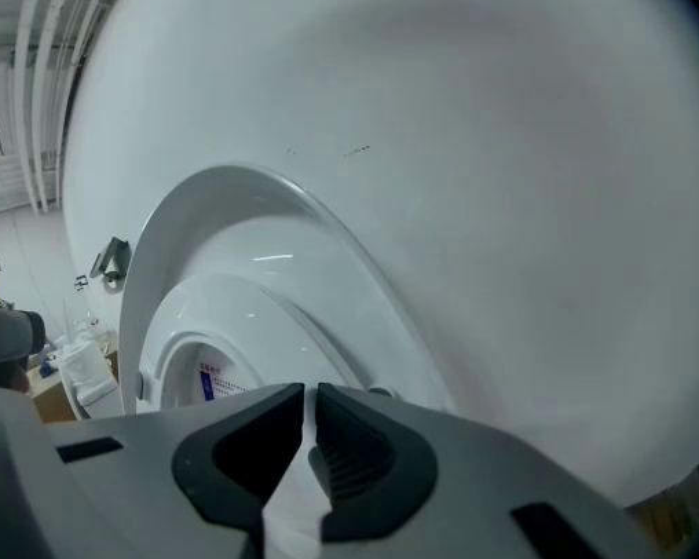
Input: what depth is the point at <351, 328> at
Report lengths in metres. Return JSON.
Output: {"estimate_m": 0.137}
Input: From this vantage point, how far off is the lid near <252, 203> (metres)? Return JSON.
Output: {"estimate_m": 0.148}
